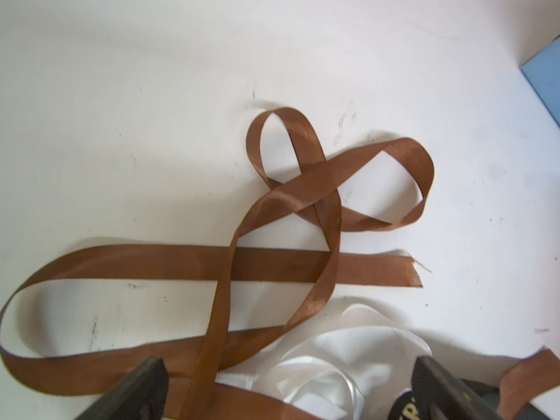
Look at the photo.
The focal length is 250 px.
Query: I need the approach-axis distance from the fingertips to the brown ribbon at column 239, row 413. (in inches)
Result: 0.9 inches
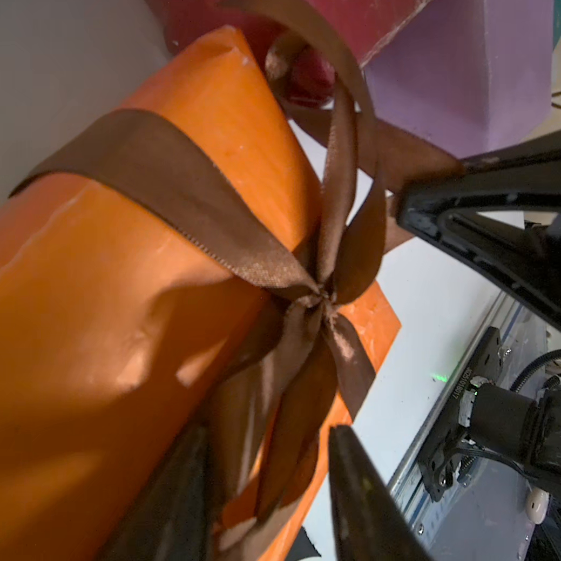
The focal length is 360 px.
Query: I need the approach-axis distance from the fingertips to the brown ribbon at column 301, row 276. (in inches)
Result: 1.1 inches
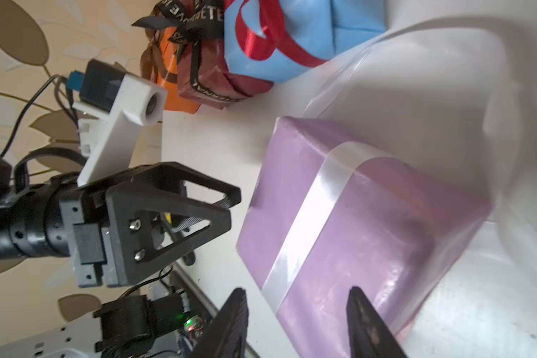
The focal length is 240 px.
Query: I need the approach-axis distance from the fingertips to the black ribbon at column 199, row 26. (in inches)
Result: 8.7 inches
